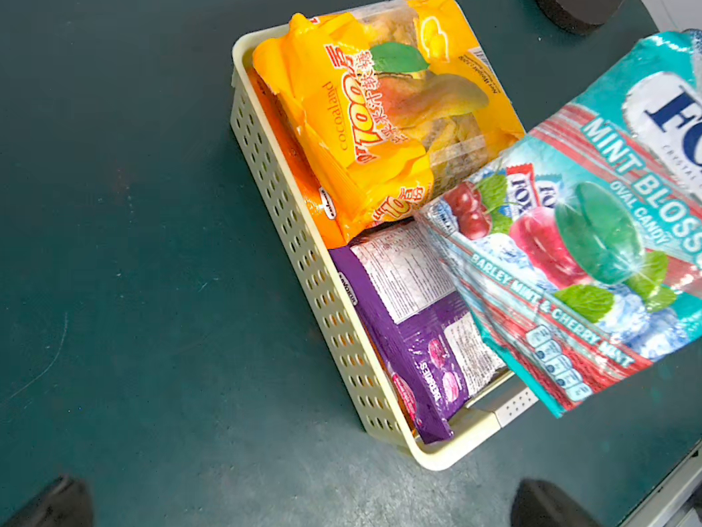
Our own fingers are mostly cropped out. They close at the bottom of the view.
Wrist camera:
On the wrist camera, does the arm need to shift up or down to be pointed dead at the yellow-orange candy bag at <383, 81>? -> up
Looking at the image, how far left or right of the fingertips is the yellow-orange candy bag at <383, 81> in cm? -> right 5.3
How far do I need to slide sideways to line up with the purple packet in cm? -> right 8.8
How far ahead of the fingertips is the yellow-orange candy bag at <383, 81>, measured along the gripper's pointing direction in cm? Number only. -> 24.4
